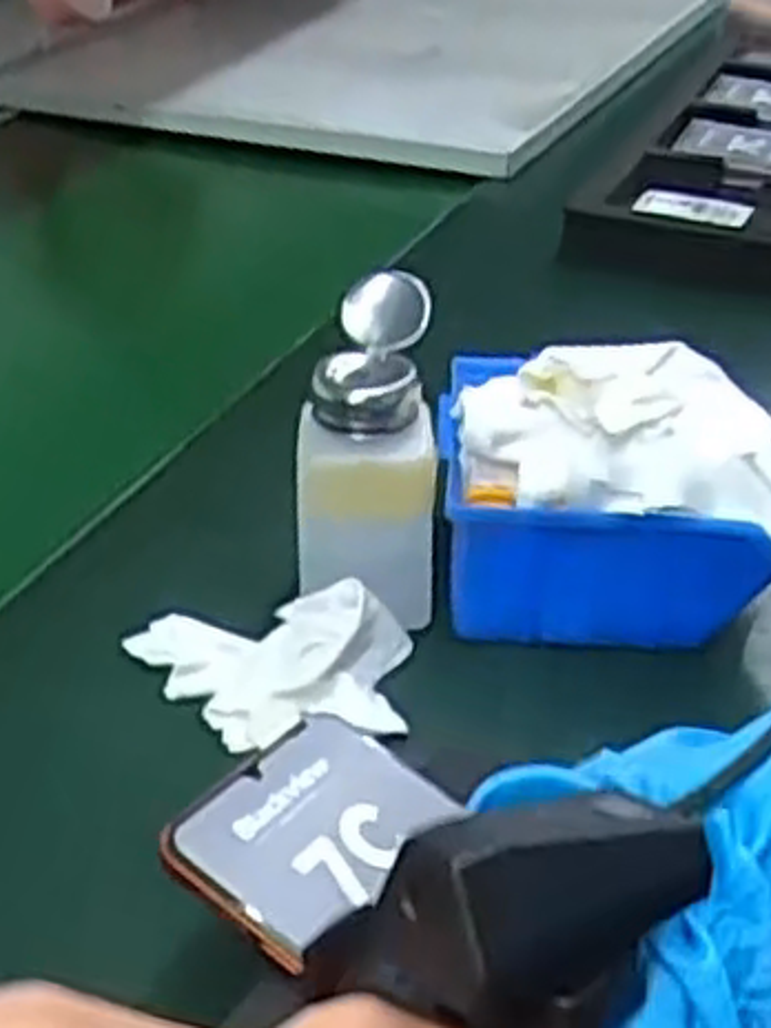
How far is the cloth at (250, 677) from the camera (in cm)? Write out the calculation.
Edge pixels: (126, 653), (397, 619)
Physical size ≈ 10.1 cm
Size in pixels = √((397 − 126)² + (653 − 619)²) = 273 px
Focal length ≈ 1400 px
Depth = focal length × physical size / size in pixels = 1400 × 10.1 / 273 = 51.8 cm
